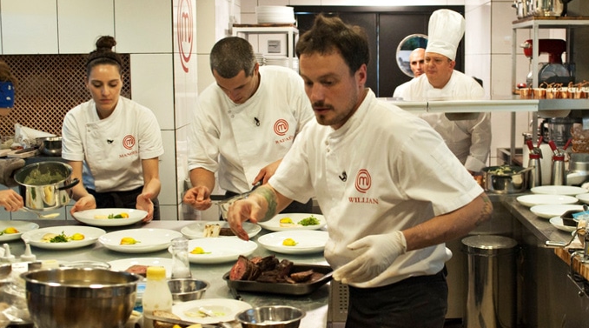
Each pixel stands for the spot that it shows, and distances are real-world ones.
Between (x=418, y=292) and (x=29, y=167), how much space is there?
1.86 meters

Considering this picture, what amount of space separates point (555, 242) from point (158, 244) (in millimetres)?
1592

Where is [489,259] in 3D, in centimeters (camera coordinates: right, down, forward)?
(108, 53, 439)

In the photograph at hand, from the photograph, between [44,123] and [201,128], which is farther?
[44,123]

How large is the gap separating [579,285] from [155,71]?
9.60 ft

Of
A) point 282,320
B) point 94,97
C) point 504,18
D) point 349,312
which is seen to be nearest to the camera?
point 282,320

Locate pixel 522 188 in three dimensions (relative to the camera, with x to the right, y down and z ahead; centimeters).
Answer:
(133, 14, 461)

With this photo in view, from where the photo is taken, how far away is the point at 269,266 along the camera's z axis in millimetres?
2556

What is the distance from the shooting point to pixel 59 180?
340 centimetres

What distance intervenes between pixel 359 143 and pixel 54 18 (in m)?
3.39

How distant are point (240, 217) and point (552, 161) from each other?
8.97 ft

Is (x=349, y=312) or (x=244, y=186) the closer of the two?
(x=349, y=312)

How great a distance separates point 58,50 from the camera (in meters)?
5.10

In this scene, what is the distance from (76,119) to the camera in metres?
4.07

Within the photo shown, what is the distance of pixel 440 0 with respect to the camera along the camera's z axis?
852cm

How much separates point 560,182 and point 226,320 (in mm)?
3044

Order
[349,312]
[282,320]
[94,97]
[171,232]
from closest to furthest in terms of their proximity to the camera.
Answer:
[282,320] < [349,312] < [171,232] < [94,97]

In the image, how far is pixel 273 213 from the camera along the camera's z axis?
2.63 metres

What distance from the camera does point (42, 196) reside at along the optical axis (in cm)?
322

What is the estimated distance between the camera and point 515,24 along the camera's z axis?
5.86 meters

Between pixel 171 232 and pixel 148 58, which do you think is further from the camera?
pixel 148 58

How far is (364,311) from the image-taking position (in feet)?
7.78

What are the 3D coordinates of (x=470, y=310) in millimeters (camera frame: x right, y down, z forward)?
(994, 825, 4460)
